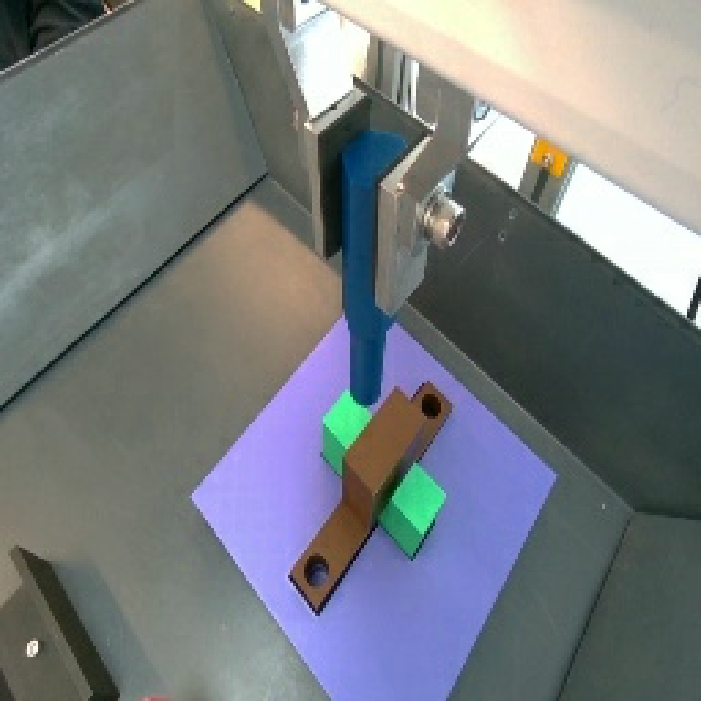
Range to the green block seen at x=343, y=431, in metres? 0.334 m
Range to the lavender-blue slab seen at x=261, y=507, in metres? 0.363 m
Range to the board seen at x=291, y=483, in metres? 0.373 m
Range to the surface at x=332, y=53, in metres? 0.124 m
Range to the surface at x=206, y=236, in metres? 0.560 m
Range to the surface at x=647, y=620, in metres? 0.347 m
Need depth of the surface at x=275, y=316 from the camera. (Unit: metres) 0.510 m
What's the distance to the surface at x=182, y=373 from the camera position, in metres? 0.477 m
